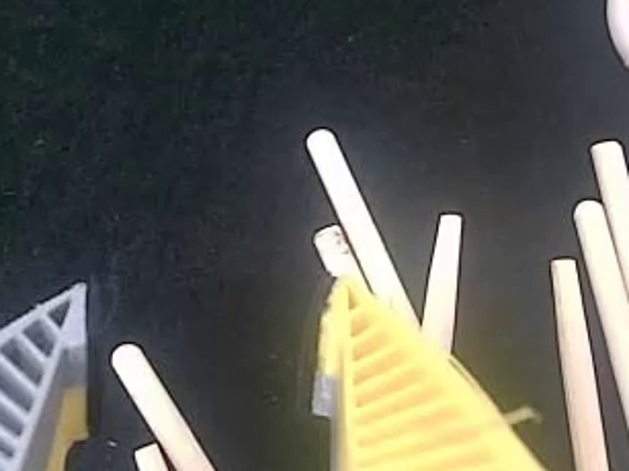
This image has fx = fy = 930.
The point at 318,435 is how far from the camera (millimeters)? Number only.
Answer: 166
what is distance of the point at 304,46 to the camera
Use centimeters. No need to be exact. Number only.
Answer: 18
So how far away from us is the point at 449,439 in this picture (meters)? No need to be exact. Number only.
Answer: 0.10
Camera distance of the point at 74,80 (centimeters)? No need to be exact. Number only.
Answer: 17
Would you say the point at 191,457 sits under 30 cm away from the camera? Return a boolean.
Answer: True
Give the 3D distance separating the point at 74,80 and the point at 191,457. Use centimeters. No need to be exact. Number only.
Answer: 7
